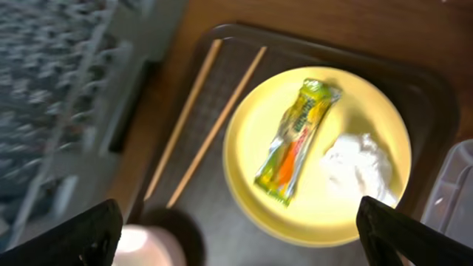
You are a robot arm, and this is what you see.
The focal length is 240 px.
**How far is the yellow plate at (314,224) in front of your fingers, counting only the direction they point in cm? Just the number.**
12.0

**Camera view: the yellow plate left or right of the gripper?**
right

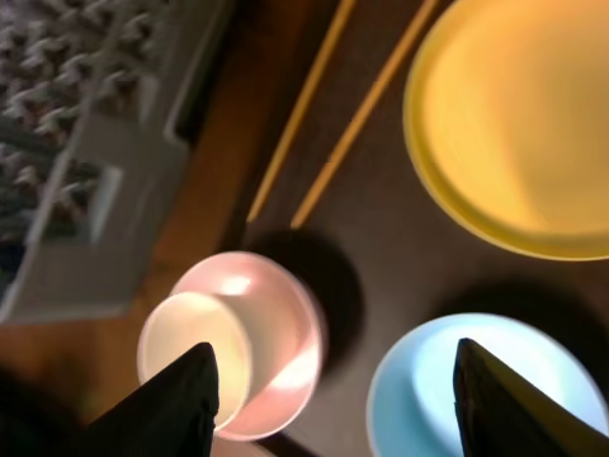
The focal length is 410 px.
**How far is the yellow plate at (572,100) in front of your fingers, counting only the direction they point in cm? Just the number.**
18.8

**Camera view: the yellow plate left or right of the gripper?**
right

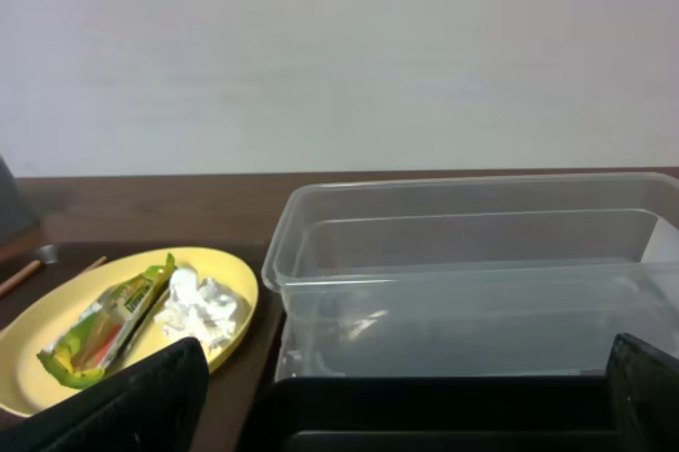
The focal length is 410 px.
**How far is the yellow plate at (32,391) in front of your fingers, counting only the direction they point in cm? Just the number.**
13.3

**Camera view: the yellow plate left or right of the gripper?**
left

